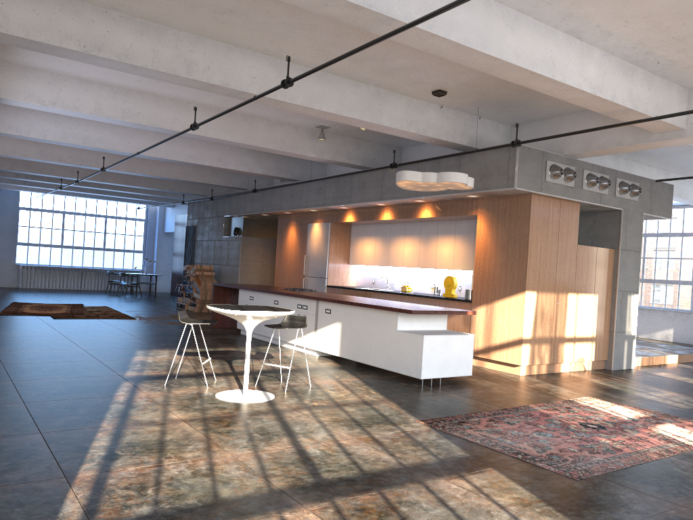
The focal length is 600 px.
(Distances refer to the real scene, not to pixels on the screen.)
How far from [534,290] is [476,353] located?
141 centimetres

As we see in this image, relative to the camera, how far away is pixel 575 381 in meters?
8.71

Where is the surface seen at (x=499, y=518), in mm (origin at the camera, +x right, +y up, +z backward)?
(753, -1453, -3542)

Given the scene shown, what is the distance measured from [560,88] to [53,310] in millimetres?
12648

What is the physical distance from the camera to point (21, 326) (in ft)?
36.2

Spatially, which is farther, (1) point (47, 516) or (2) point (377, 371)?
(2) point (377, 371)

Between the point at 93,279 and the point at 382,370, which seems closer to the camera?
the point at 382,370

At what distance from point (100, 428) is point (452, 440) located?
292cm

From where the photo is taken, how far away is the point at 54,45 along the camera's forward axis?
5.97 m

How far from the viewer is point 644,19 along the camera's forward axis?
18.8ft

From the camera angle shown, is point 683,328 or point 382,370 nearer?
point 382,370

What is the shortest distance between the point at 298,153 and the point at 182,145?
3137mm

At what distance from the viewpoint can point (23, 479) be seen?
3704mm

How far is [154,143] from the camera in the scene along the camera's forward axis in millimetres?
12219

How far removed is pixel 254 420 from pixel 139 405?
1.18m

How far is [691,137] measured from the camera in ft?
24.8

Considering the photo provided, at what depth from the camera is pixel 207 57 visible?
6.89 meters

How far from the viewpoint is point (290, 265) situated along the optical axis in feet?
48.4

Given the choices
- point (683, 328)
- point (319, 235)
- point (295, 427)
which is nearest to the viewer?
point (295, 427)

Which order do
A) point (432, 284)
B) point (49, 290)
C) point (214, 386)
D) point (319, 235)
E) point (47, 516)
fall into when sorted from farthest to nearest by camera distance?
point (49, 290)
point (319, 235)
point (432, 284)
point (214, 386)
point (47, 516)

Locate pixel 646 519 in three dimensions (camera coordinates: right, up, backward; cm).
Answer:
(168, -151, -367)

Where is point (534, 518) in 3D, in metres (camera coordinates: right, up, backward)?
(0.97, -1.47, -3.57)

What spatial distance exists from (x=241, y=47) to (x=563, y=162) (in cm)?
497
